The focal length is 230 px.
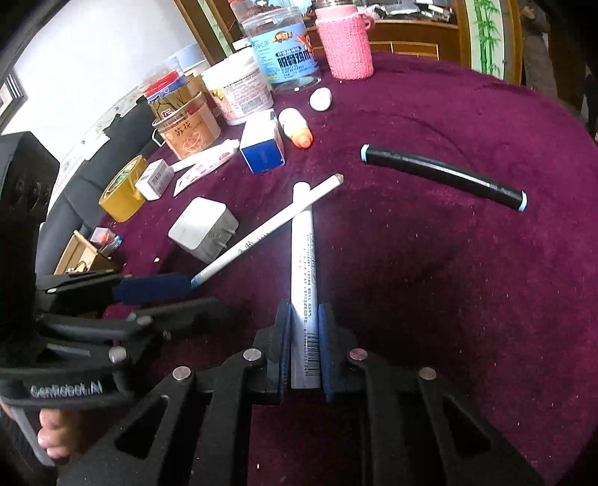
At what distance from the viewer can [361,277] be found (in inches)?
5.29

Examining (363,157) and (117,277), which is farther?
(363,157)

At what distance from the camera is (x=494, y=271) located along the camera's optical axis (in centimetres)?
10.6

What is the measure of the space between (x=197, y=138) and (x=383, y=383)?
0.34 m

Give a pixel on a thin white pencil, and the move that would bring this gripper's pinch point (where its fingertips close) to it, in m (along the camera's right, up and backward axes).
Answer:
(269, 228), offset (-0.022, 0.053, -0.027)

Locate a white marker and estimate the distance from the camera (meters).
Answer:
(304,262), 0.136 meters

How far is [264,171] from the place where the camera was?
0.22 m

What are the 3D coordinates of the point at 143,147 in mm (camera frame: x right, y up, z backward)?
(-844, 567, -924)

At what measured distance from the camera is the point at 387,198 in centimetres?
15.9

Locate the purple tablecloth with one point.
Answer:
(430,280)

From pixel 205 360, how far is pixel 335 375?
4.08 inches

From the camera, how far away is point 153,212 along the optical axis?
25.7 cm

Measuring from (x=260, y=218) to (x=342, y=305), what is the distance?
0.321ft

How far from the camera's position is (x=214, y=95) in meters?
0.27

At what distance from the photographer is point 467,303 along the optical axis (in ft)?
0.34

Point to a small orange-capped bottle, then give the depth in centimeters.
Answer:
(295, 127), 21.0 centimeters

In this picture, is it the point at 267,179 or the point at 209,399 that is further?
the point at 267,179

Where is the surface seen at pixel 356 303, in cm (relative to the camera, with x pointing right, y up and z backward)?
(3.2, -2.9, -12.7)

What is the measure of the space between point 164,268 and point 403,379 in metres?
0.21

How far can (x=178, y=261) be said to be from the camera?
19.0 cm

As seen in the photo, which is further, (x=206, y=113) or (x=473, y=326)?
(x=206, y=113)
